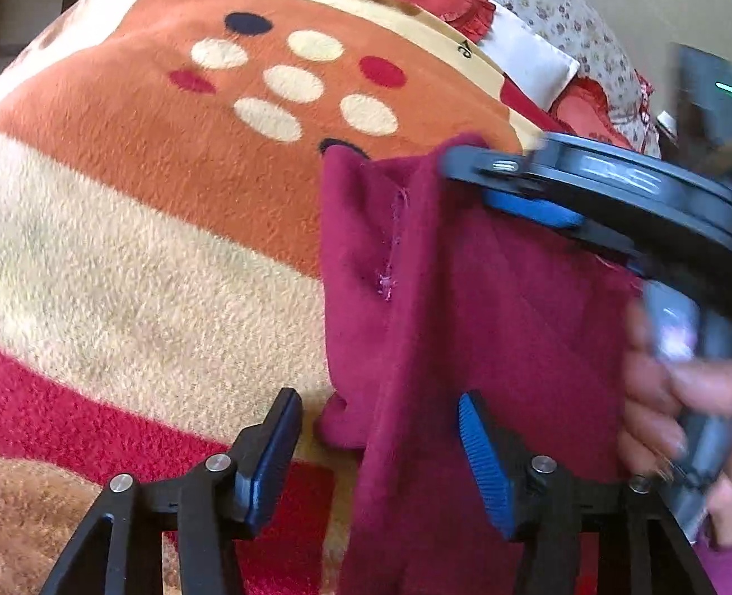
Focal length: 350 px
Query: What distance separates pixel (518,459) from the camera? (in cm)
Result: 7.5 cm
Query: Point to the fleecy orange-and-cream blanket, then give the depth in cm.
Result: (120,241), 10.7 cm
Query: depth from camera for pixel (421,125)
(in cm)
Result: 20.9 cm
